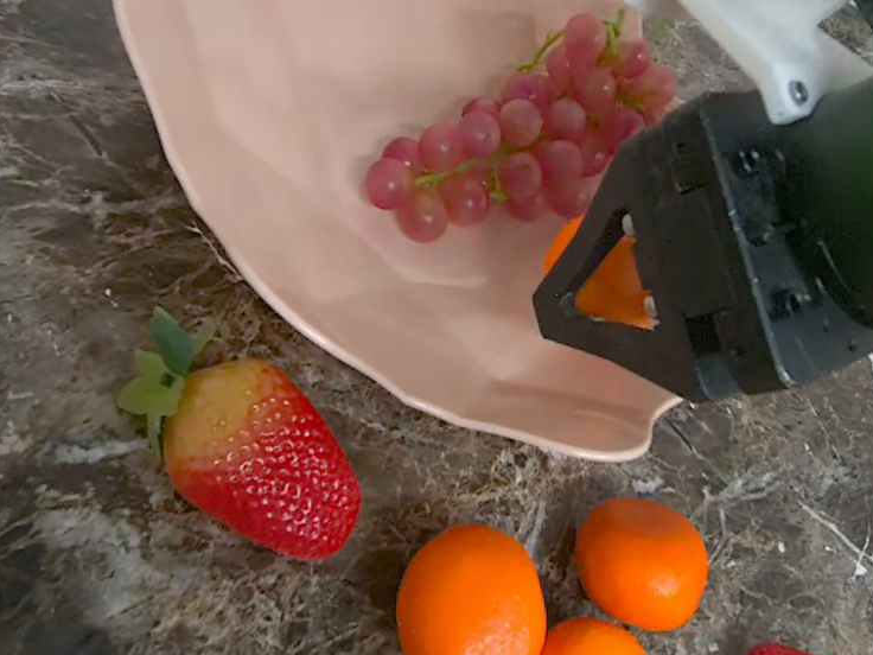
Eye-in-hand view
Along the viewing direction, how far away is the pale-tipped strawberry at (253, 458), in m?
0.209 m
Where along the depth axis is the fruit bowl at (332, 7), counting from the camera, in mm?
326 mm
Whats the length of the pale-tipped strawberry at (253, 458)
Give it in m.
0.071 m
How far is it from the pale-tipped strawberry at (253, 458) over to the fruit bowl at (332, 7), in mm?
182 mm
